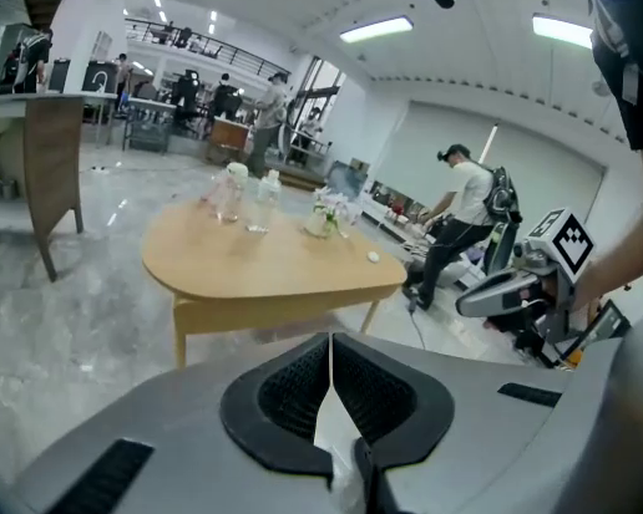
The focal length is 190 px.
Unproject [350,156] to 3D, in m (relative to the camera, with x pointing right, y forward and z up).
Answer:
(0.643, 3.803, 2.229)

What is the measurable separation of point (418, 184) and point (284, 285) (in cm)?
340.9

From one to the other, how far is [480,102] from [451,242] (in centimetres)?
273.4

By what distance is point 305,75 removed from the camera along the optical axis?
5253 mm

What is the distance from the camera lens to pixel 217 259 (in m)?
0.427

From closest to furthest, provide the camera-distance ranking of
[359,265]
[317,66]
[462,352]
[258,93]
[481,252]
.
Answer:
[359,265]
[462,352]
[481,252]
[317,66]
[258,93]

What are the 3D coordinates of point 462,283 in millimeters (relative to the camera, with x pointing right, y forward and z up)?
(2052, 2369, -413)

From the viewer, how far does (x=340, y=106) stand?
153.48 inches

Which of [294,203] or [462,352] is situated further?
[294,203]

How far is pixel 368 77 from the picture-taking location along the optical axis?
9.984 ft

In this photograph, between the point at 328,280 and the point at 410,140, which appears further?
the point at 410,140

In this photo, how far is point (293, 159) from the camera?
4.283 m

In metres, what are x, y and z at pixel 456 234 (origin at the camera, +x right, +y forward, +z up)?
(0.986, 1.195, 0.151)

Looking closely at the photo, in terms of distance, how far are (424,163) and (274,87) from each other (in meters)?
2.709

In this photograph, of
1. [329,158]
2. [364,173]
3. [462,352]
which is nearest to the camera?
[462,352]

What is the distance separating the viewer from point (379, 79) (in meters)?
2.972

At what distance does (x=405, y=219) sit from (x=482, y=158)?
1641mm

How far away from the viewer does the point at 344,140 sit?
12.774 ft

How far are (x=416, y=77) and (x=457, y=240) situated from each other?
3.423 m

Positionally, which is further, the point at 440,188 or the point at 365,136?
the point at 365,136

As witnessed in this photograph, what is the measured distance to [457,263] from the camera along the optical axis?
1.980 meters

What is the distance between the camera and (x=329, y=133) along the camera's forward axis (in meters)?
4.207

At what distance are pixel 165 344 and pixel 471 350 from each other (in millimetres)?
1997
